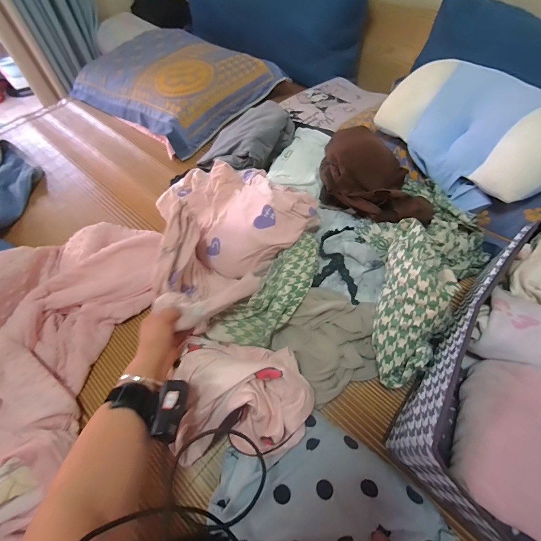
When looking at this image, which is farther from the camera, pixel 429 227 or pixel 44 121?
pixel 44 121

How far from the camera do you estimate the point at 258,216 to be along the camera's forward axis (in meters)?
0.583

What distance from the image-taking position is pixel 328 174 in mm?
633

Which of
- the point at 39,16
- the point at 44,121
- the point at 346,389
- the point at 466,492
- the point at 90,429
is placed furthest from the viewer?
the point at 39,16

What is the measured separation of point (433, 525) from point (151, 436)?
14.94 inches

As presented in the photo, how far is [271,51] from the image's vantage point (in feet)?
3.742

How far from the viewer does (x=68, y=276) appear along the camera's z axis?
59.0 cm

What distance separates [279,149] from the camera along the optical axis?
28.96 inches

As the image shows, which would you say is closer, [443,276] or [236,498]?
[236,498]

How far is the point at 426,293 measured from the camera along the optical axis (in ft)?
1.454

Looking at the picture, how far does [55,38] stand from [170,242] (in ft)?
4.937

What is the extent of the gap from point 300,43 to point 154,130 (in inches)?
23.89

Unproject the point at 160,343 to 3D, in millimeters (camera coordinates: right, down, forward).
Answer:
(-161, 107, 441)

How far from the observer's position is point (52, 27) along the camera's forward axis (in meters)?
1.313

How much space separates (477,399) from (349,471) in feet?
0.649

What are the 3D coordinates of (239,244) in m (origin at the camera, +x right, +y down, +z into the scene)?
(-0.062, -0.051, 0.600)

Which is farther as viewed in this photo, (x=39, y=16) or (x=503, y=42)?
(x=39, y=16)

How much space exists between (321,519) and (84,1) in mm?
2017

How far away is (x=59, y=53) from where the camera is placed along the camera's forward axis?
4.540ft

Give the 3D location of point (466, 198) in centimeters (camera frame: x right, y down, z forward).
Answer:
(40.1, -14.6, 61.8)

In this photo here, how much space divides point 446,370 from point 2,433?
2.135 feet

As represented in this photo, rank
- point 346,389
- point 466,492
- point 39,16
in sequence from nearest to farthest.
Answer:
point 466,492
point 346,389
point 39,16

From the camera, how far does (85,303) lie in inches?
22.71
